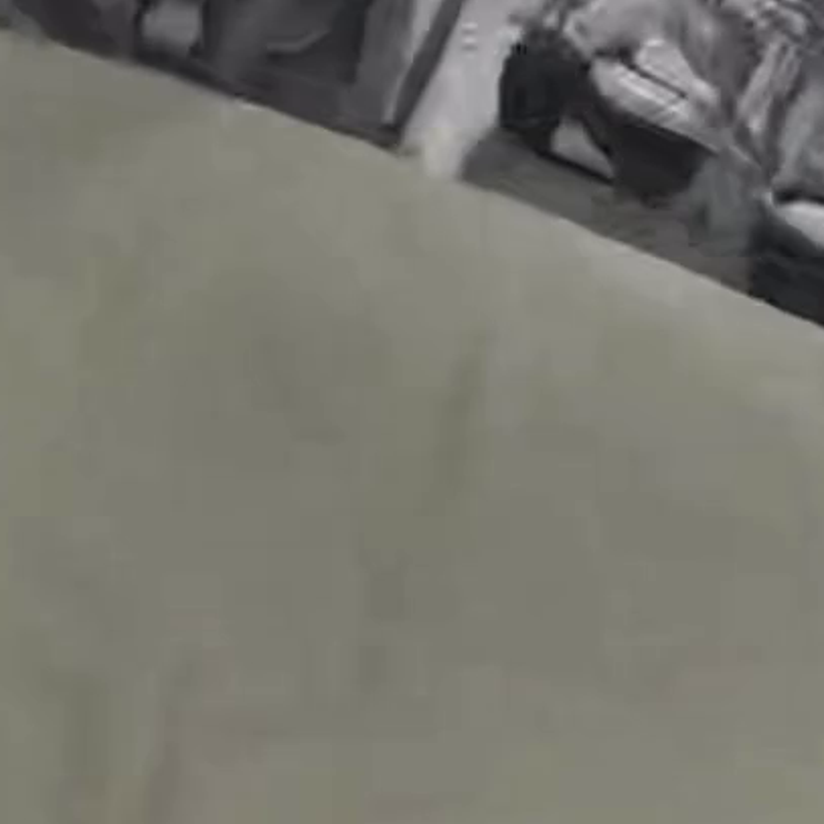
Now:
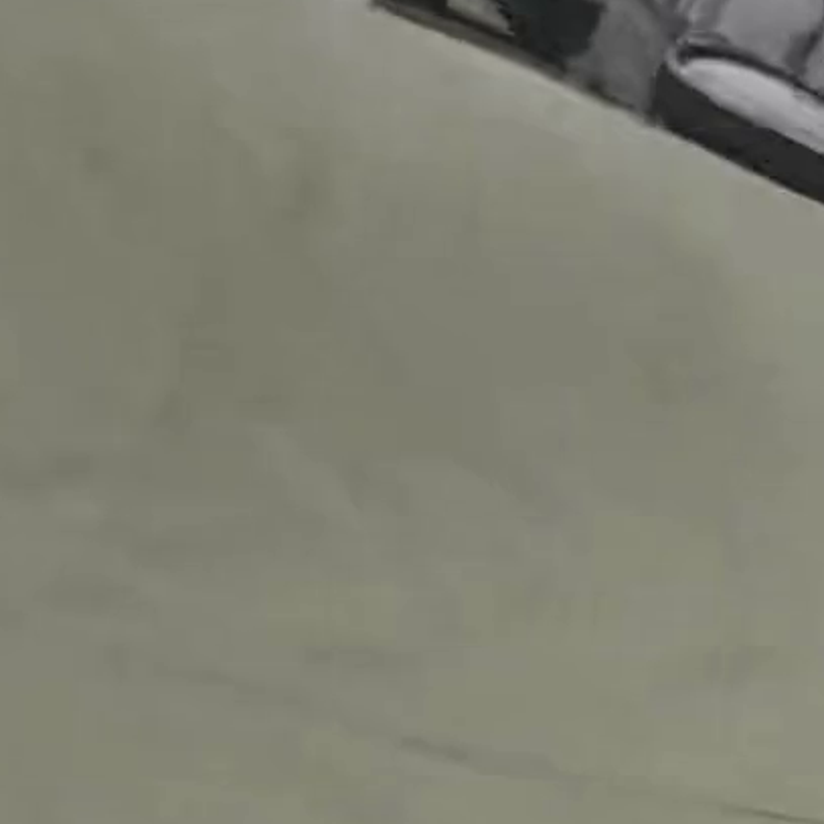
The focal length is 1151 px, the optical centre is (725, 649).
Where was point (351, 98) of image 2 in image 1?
[494, 300]
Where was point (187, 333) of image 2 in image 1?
[373, 569]
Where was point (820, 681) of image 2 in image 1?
out of view
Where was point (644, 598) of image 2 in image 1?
[795, 818]
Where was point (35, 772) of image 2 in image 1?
out of view
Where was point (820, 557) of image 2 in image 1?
out of view
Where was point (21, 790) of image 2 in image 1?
out of view
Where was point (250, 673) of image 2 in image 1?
out of view
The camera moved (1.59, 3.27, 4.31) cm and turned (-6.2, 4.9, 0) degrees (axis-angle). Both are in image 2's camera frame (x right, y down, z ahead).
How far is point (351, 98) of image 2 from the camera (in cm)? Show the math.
Same point in image 1: (494, 300)
Lens distortion: too large to triangulate
Depth by eye ≈ 61.0 cm
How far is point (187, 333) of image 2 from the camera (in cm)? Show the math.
Same point in image 1: (373, 569)
Lens distortion: too large to triangulate
Depth by eye ≈ 34.7 cm
